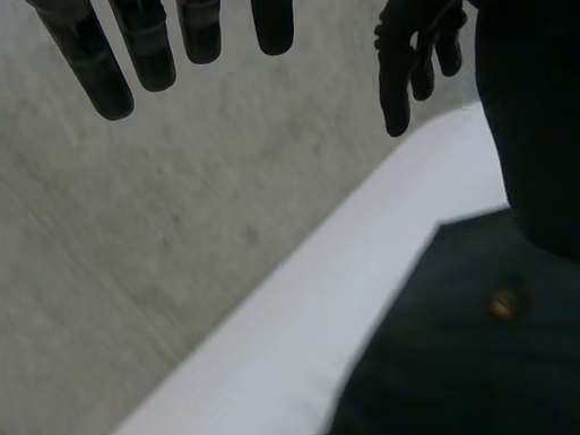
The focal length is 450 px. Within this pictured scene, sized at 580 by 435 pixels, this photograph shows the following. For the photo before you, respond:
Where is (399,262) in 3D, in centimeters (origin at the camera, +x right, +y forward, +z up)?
(11.4, 46.7, -4.7)

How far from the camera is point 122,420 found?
620 millimetres

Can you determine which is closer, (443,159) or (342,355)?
(342,355)

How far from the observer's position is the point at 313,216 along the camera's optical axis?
784 mm

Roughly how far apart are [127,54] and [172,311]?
1.291 feet

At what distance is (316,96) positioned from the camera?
80.7 centimetres

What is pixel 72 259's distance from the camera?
608 mm

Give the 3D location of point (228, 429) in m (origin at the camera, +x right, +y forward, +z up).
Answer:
(-0.057, 0.415, -0.197)

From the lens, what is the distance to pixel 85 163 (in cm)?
62.5

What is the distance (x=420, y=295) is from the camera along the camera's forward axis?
39.0 centimetres

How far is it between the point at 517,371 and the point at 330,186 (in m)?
0.566

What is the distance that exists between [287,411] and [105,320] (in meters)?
0.353

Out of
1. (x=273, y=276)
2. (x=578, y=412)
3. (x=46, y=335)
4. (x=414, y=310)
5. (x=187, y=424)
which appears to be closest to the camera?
(x=578, y=412)

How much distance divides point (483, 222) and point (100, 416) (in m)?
0.550

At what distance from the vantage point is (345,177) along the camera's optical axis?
820 millimetres

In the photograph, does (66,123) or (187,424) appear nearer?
(187,424)

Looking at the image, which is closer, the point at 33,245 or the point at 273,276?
the point at 33,245

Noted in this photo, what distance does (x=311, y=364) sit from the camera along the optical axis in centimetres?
41.5

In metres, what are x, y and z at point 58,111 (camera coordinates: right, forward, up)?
(-0.328, 0.615, 0.151)

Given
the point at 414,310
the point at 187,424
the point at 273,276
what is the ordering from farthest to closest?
the point at 273,276 → the point at 187,424 → the point at 414,310

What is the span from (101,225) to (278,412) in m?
0.387

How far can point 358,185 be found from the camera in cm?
83.0

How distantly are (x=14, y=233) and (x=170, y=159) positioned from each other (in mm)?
234
